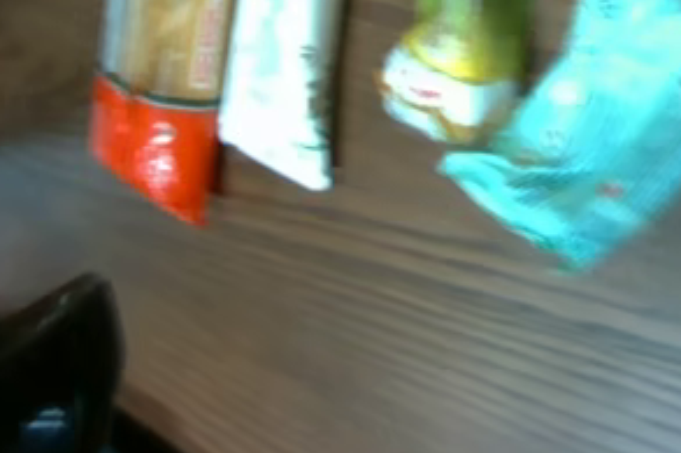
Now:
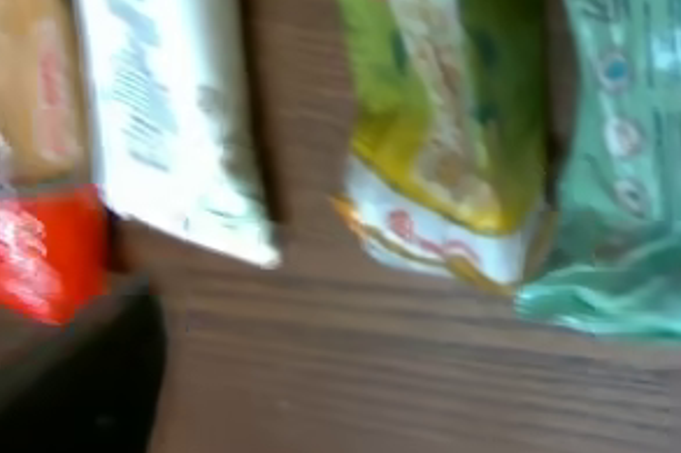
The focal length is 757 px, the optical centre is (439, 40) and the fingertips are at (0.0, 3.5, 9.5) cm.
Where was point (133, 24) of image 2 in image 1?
out of view
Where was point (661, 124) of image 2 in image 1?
[592, 97]
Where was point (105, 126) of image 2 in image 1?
[236, 73]
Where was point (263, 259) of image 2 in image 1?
[319, 186]
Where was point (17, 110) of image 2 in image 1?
[185, 47]
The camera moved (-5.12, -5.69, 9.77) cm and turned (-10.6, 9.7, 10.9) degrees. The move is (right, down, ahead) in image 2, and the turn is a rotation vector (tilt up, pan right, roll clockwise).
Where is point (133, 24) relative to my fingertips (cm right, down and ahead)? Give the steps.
Same point in image 1: out of view, so can't triangulate
Estimated depth ~ 22.8 cm
Right of the camera = (x - centre x) * depth / focal length = (133 - 439) * 22.8 / 757 = -9.2 cm
Down from the camera = (y - centre y) * depth / focal length = (24 - 40) * 22.8 / 757 = -0.5 cm
From the fingertips = (right, down, depth) - fingertips = (-9.2, -0.5, 22.8) - (0.0, 3.5, 9.5) = (-9.2, -4.0, 13.3) cm
If I closed now, would that point be between the fingertips? no
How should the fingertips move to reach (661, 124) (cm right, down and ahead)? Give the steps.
Same point in image 1: (592, 97)
Lens distortion: small
Corrected for the turn = (592, 97) rotated by (10.6, -9.7, -10.9) degrees = (457, -60)
Parallax in x = 457 - 661 = -204 px
Pixels from centre = 457 - 439 = 18 px
Depth = (focal length * move right - pixels from centre * move ahead) / parallax = (757 * (-5.12) - 18 * 9.77) / (-204) = (-3875.84 - 175.86) / (-204) = -4051.7 / (-204) = 19.9 cm
Right of the camera = (x - centre x) * depth / focal length = (661 - 439) * 19.9 / 757 = 5.8 cm
Down from the camera = (y - centre y) * depth / focal length = (124 - 40) * 19.9 / 757 = 2.2 cm
From the fingertips = (right, down, depth) - fingertips = (5.8, 2.2, 19.9) - (0.0, 3.5, 9.5) = (5.8, -1.3, 10.4) cm
If I closed now, would that point be between the fingertips? no
